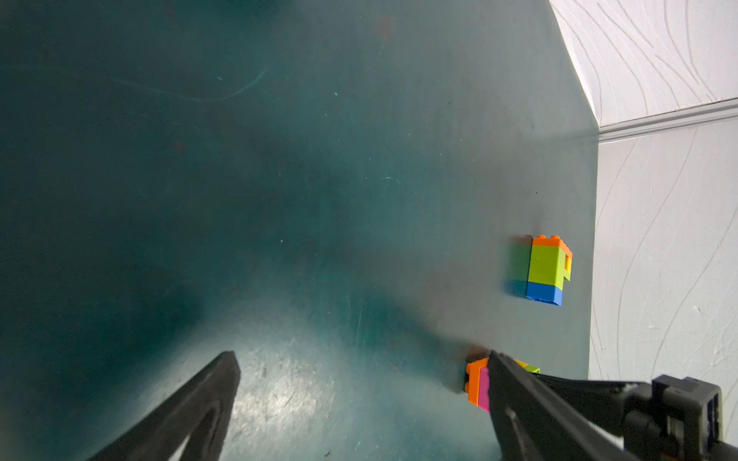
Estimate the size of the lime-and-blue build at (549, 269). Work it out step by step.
True span ≈ 8.0 cm
Edge pixels: (546, 302), (554, 235)
Span in the image = √((554 - 546)² + (302 - 235)²) = 67 px
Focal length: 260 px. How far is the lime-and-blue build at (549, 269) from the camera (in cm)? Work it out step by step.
Depth = focal length × true span / span in the image = 260 × 8.0 / 67 = 31.0 cm
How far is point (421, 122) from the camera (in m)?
0.197
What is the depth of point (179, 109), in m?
0.102
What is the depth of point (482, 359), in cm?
26.0
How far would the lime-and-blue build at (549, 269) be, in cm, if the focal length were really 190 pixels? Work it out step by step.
Depth = focal length × true span / span in the image = 190 × 8.0 / 67 = 22.7 cm
